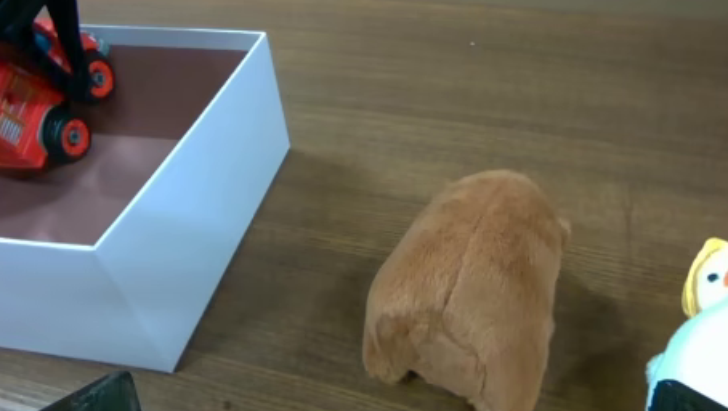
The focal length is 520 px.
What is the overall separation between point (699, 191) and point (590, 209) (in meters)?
0.078

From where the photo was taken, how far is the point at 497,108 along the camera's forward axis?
0.419m

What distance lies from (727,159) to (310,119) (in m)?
0.314

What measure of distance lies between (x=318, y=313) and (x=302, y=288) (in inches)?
0.83

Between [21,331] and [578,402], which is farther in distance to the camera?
[21,331]

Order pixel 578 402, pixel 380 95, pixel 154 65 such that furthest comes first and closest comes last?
pixel 380 95 → pixel 154 65 → pixel 578 402

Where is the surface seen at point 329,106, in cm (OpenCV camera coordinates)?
(-2.8, -8.2, 43.9)

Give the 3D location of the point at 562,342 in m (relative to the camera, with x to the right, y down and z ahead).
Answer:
(0.101, 0.070, 0.257)

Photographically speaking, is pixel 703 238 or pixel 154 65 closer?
pixel 703 238

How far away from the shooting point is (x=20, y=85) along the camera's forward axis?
0.304m

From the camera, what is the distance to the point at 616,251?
0.298 meters

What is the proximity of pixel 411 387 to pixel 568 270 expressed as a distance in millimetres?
115

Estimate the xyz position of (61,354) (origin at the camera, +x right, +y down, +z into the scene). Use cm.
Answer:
(-15.4, 7.6, 27.6)

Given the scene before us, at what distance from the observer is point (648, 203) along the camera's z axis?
325mm

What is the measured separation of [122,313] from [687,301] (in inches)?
10.46

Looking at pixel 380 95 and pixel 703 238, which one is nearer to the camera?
pixel 703 238

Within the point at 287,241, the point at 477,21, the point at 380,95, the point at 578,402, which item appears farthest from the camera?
the point at 477,21

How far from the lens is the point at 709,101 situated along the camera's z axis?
1.328ft

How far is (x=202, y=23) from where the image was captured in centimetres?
58.4

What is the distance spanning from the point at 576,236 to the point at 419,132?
0.148 meters

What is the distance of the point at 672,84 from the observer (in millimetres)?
429

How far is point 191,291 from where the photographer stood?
0.904 ft

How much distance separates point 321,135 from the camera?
40.8 cm
